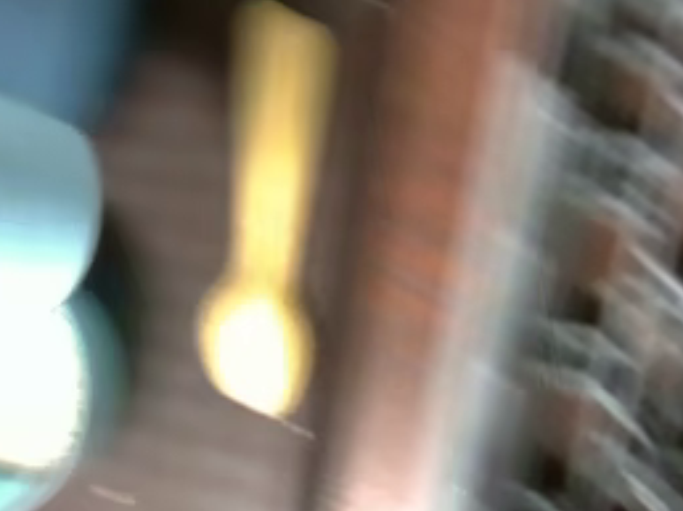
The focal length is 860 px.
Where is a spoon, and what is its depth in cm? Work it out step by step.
Position in the image: (252, 321)
Opposite edges: (249, 407), (281, 5)
Apparent span = √((281 - 249)² + (407 - 5)²) = 403 px
Actual span ≈ 16.4 cm
Depth = focal length · actual span / apparent span = 860 · 16.4 / 403 = 35.0 cm
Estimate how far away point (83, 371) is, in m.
0.345
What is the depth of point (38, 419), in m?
0.385
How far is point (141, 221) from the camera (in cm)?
37.4
